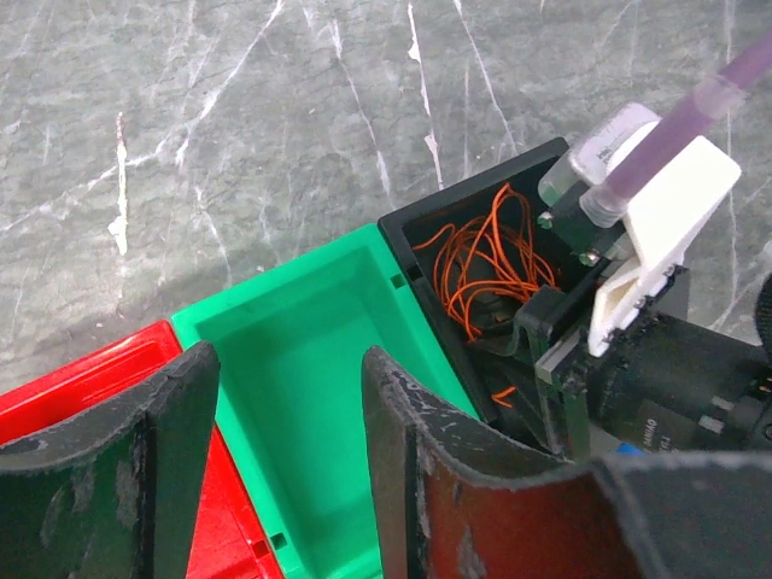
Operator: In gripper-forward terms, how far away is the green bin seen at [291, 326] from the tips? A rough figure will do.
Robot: 0.12 meters forward.
